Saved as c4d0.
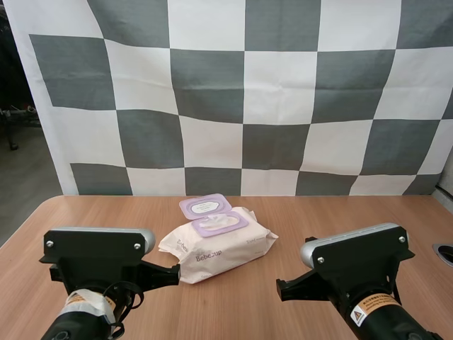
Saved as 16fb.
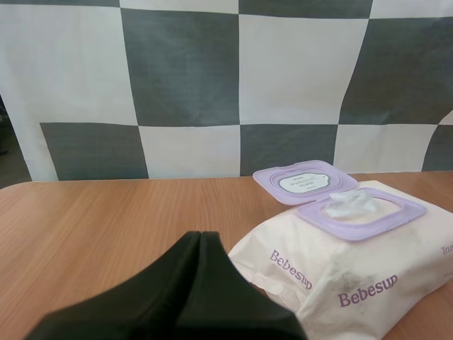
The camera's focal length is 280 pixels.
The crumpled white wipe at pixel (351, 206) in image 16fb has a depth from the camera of 24.6 cm.
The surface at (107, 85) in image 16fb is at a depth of 38.7 cm.
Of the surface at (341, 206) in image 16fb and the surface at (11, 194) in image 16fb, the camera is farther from the surface at (11, 194) in image 16fb.
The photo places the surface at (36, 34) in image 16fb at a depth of 35.8 cm.
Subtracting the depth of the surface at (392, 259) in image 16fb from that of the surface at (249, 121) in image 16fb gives 21.4 cm.
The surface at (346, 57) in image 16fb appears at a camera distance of 35.5 cm.
